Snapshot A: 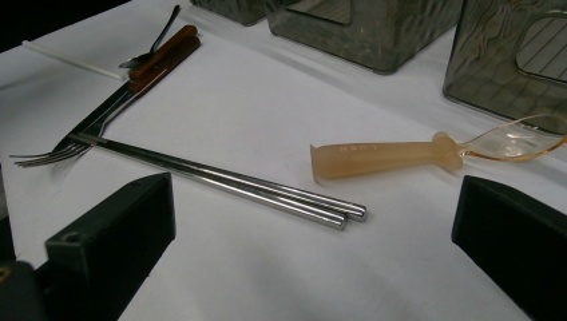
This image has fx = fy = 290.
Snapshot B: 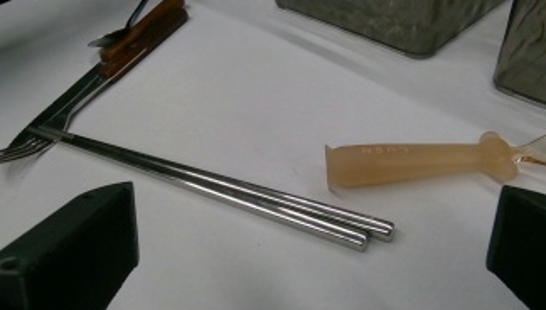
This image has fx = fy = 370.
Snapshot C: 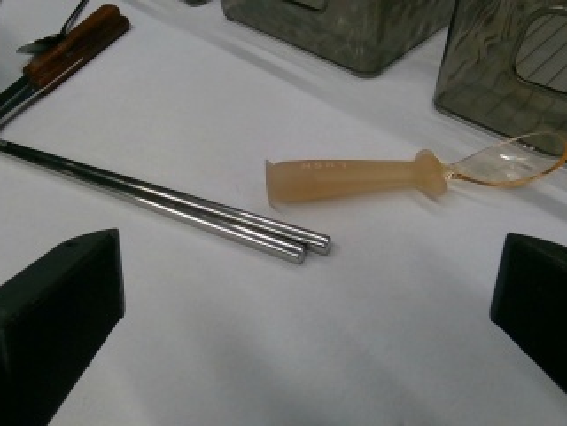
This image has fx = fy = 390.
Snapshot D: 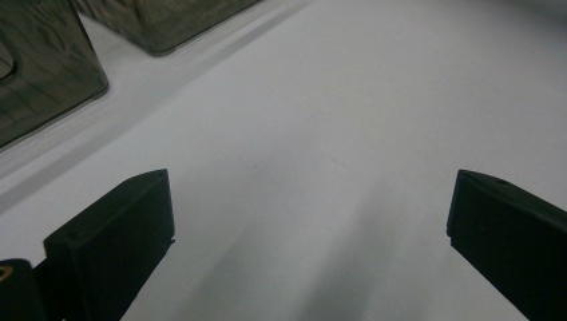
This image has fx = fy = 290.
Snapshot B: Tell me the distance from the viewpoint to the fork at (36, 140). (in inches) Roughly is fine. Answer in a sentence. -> The distance from the camera to the fork at (36, 140) is 10 in.
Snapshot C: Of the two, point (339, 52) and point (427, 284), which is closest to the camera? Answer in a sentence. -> Of point (339, 52) and point (427, 284), nearest the camera position is point (427, 284).
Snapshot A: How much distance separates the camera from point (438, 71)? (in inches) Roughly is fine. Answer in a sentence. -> The estimated depth of point (438, 71) from the camera is 8 in.
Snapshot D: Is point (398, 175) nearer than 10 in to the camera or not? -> Yes.
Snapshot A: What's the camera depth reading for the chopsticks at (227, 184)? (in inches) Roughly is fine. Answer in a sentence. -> Measured from the camera, the chopsticks at (227, 184) are 7 in away.
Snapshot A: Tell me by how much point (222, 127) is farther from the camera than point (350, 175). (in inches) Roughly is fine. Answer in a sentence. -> Taking point (350, 175) as the reference, point (222, 127) is farther away by 2 in.
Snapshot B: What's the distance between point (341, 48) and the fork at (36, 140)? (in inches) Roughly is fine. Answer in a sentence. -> Point (341, 48) and the fork at (36, 140) sit about 8 in from each other.
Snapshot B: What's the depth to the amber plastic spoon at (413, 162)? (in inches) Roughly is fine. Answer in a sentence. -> The amber plastic spoon at (413, 162) sits 6 in from the camera.
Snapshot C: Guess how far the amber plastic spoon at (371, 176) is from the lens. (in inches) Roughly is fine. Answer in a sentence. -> The distance between the camera and the amber plastic spoon at (371, 176) comes out to 7 in.
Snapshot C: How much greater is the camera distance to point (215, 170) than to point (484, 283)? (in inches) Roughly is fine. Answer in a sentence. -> Subtracting the depth of point (484, 283) from that of point (215, 170) gives 2 in.
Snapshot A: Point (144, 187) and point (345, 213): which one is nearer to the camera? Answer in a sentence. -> Of the two, point (144, 187) and point (345, 213), the one nearest the camera is point (144, 187).
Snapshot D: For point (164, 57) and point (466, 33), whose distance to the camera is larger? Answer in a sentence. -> Looking at point (164, 57) and point (466, 33), the one further back is point (466, 33).
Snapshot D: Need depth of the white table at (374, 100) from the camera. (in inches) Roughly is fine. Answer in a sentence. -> Along the camera's viewing axis, the white table at (374, 100) is 7 in out.
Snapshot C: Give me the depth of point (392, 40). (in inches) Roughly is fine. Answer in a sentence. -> Relative to the camera, point (392, 40) sits at a depth of 9 in.
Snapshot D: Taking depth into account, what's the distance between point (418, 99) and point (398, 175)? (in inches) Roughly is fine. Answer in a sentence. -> A straight line from point (418, 99) to point (398, 175) would be 3 in long.
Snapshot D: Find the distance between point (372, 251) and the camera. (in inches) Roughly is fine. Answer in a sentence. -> The image puts point (372, 251) at a depth of 5 in.
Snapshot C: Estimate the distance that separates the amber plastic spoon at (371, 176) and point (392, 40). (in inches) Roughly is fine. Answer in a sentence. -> The real-world distance between the amber plastic spoon at (371, 176) and point (392, 40) is approximately 4 in.
